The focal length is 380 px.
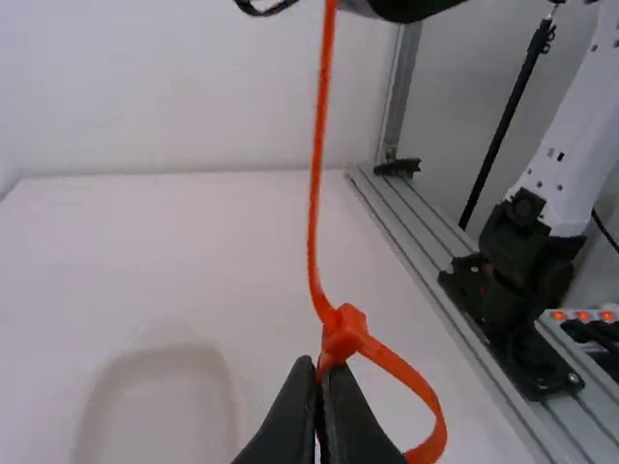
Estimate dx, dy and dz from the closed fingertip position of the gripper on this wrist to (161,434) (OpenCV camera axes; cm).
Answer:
(-14.9, 15.4, 25.9)

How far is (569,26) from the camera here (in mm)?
795

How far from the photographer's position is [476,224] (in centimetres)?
92.8

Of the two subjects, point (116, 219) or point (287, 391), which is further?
point (116, 219)

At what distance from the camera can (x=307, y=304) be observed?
1.709 ft

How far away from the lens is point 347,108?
0.846m

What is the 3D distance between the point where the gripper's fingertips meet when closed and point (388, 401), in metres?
0.352

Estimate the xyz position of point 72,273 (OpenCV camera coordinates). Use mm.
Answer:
(-350, 53, 532)

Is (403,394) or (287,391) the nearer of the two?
(287,391)

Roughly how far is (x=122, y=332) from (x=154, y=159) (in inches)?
19.02

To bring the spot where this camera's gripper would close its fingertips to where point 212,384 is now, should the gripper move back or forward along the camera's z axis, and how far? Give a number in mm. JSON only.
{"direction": "forward", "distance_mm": 306}

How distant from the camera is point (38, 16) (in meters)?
0.641

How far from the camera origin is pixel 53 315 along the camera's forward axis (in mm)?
465

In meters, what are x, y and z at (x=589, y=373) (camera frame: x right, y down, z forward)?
(0.314, 0.159, 0.432)

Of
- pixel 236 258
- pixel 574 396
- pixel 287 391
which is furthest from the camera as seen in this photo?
pixel 236 258

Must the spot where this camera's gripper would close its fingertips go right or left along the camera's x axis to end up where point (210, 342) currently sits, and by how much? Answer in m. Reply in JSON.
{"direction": "left", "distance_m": 0.122}

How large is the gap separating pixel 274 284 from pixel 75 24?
582 millimetres

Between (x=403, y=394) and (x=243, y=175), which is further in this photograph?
(x=243, y=175)

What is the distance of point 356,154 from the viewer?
2.991 ft

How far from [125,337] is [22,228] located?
1.080 ft

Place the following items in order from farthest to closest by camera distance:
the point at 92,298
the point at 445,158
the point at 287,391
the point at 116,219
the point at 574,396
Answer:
1. the point at 445,158
2. the point at 116,219
3. the point at 92,298
4. the point at 574,396
5. the point at 287,391

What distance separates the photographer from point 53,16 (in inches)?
25.43

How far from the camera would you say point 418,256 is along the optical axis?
1.967 ft

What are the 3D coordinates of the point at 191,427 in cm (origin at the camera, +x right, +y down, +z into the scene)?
(-12.2, 18.6, 36.2)

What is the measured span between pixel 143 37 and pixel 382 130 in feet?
1.675

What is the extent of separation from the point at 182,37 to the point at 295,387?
78.9 cm

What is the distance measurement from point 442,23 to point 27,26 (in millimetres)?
749
